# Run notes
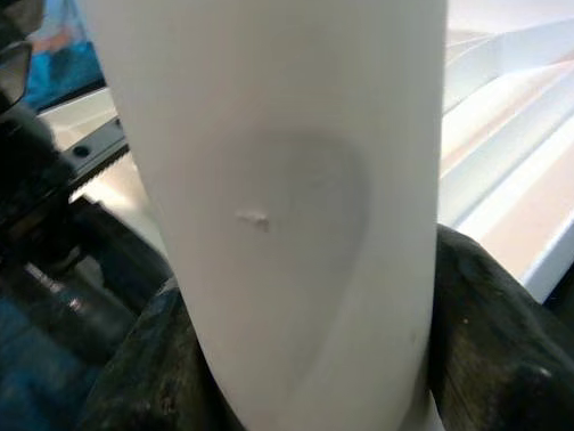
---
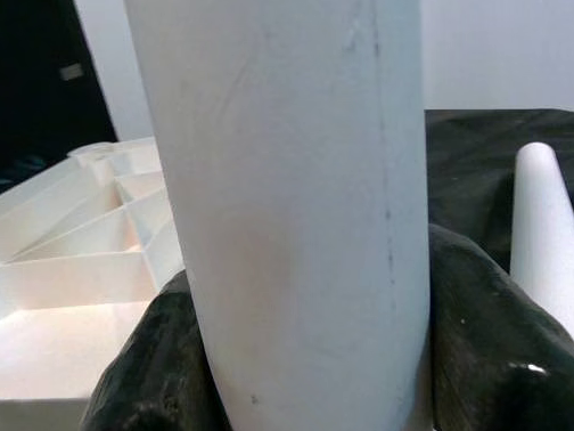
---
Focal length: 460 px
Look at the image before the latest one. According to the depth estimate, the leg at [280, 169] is 0.053 meters from the camera.
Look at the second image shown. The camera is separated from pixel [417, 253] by 0.064 meters.
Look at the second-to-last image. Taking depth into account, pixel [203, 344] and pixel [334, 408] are 0.020 meters apart.
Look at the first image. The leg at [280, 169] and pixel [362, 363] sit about 0.028 meters from each other.
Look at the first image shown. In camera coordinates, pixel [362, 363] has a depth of 0.061 meters.
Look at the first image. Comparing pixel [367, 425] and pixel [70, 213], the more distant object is pixel [70, 213].
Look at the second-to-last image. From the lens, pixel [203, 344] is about 0.063 meters away.
